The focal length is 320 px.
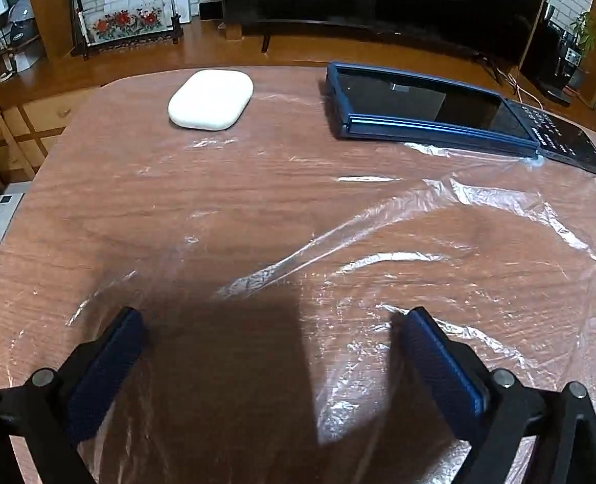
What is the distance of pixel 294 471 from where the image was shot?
84 mm

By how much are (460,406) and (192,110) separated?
18.5 centimetres

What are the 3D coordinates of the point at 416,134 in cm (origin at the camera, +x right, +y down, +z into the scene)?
(7.1, -6.2, 16.7)

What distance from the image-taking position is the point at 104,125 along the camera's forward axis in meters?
0.172

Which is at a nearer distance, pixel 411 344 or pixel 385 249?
pixel 411 344

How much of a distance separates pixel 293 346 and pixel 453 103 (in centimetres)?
18.4

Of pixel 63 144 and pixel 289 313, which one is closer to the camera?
pixel 289 313

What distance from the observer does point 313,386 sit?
0.101m

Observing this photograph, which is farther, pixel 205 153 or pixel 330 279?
pixel 205 153

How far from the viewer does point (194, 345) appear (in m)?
0.105

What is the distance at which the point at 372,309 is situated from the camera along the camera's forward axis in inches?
4.66

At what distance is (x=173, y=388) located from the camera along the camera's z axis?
0.315 feet

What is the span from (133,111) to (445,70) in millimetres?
1106

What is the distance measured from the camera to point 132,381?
0.095 meters

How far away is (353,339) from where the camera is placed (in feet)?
0.366

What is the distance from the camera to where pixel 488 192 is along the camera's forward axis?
158 millimetres

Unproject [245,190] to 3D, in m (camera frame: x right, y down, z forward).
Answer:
(-0.025, -0.024, 0.146)

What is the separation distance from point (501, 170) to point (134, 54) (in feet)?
3.902

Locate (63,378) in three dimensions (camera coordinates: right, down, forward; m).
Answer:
(-0.061, 0.037, 0.060)

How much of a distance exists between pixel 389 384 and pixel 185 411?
0.072m

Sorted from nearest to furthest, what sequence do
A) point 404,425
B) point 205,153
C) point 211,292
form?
point 404,425 < point 211,292 < point 205,153

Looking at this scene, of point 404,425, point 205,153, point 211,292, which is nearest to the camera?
point 404,425

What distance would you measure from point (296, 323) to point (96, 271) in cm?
8.9
